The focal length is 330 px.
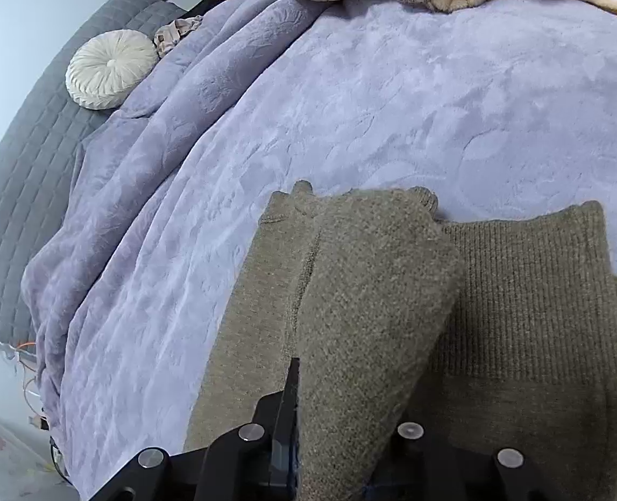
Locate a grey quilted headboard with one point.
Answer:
(14, 175)

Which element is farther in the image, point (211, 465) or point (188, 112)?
point (188, 112)

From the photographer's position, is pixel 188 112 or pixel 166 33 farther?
pixel 166 33

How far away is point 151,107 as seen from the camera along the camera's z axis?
849 mm

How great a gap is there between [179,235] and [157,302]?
0.269 ft

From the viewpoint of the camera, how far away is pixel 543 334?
0.104 meters

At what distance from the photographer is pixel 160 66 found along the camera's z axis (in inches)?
36.92

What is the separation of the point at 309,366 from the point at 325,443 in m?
0.025

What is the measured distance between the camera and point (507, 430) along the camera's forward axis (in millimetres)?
100

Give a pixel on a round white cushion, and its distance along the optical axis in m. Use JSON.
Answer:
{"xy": [110, 70], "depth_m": 0.930}

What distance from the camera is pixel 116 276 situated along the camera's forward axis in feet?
1.563

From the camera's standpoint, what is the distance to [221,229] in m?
0.309

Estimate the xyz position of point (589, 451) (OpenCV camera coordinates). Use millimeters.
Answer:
(105, 72, 72)

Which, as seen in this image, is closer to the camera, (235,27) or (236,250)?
(236,250)

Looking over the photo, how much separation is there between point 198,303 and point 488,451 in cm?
26.8

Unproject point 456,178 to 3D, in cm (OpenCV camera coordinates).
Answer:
(8.1, -4.2, 16.8)

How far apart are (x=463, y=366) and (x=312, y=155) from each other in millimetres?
197

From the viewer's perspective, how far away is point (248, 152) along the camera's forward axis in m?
0.326

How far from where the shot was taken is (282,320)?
0.538 ft
